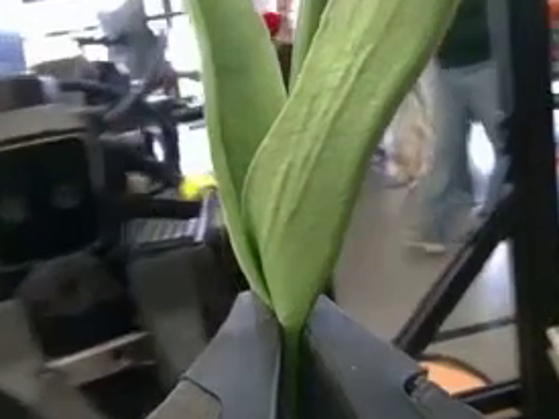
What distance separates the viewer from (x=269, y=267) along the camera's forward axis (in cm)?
9.7

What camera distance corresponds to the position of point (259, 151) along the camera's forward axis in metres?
0.099

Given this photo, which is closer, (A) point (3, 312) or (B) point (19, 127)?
(A) point (3, 312)

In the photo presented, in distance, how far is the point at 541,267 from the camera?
1.879 feet

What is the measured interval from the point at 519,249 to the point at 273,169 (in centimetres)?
51.2

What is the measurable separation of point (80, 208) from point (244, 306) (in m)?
0.136

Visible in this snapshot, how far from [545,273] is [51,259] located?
0.469 m

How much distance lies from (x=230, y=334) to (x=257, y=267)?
0.052ft

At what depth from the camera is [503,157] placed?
0.555 metres

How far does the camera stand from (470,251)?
55.8 cm

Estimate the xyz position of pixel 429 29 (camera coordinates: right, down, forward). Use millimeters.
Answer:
(20, -24, 91)

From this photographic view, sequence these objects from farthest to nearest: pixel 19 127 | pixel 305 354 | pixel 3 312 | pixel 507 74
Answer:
pixel 507 74 > pixel 19 127 > pixel 3 312 > pixel 305 354

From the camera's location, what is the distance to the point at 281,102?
105mm

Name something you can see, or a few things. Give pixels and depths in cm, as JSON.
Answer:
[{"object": "green stem", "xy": [287, 155], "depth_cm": 9.5}]

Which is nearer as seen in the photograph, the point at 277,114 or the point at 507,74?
the point at 277,114

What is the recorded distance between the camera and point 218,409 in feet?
0.219

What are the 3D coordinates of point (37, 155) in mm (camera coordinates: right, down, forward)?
(-78, -17, 207)

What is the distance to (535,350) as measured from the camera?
59.2 centimetres
